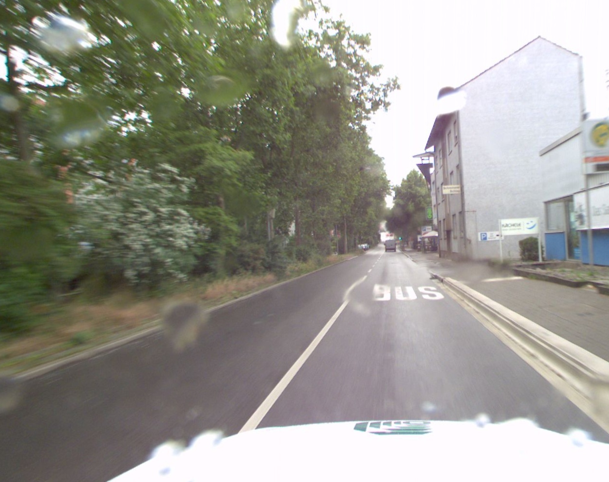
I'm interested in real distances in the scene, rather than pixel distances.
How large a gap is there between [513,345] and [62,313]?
7658mm

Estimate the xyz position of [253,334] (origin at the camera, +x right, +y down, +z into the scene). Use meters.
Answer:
(-0.82, 1.64, 8.67)

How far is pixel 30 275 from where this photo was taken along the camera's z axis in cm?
771

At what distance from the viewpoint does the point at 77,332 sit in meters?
8.20

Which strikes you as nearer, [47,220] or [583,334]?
[583,334]

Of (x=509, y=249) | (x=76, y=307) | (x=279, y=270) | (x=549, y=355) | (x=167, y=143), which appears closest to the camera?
(x=549, y=355)

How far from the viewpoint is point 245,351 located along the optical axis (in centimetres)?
732

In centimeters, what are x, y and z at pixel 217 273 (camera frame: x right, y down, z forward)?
(-243, 95, 1474)

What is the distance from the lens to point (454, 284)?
48.7 ft

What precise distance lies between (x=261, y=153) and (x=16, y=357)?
1798cm

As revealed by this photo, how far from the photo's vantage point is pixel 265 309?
11892 mm

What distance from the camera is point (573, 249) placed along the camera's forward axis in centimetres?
1957

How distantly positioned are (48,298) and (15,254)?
2.81 ft

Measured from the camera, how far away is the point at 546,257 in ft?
67.6

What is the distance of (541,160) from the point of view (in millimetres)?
20893

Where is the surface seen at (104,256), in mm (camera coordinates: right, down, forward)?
(-4109, 315, 10947)

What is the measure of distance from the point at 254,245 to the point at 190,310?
808 cm

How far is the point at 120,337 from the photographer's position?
8.72 m

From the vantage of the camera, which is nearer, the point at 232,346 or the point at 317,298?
the point at 232,346

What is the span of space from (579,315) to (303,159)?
19.5 metres

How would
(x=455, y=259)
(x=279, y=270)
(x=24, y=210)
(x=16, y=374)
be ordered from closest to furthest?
(x=16, y=374)
(x=24, y=210)
(x=279, y=270)
(x=455, y=259)

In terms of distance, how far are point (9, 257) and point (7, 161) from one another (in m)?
1.37

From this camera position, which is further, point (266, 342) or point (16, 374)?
point (266, 342)
